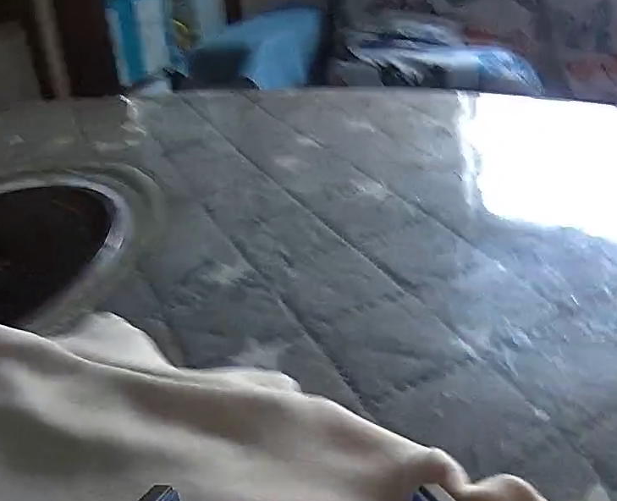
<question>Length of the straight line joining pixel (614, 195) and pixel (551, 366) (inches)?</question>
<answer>7.2</answer>
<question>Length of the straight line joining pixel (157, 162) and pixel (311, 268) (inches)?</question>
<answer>8.5</answer>
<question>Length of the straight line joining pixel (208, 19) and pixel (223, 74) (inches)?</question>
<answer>126.2</answer>
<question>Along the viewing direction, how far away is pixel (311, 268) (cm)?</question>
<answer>31.8</answer>
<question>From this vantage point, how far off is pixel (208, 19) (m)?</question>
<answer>4.347</answer>
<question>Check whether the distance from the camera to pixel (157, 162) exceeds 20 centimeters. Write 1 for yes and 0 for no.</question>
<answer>1</answer>
